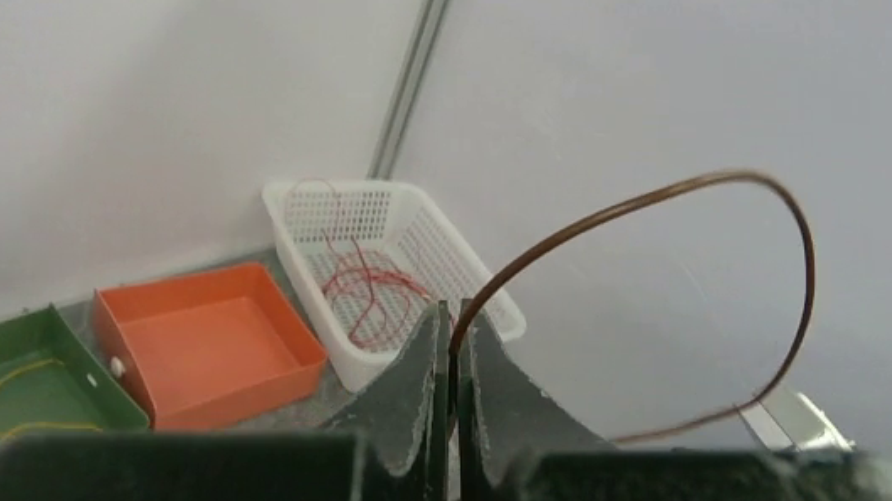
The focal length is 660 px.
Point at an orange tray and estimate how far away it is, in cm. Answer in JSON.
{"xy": [214, 350], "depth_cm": 77.9}
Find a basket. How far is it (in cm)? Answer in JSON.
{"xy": [327, 223], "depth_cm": 99.1}
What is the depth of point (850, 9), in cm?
63.2
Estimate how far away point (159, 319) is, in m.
0.786
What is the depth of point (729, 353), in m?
0.781
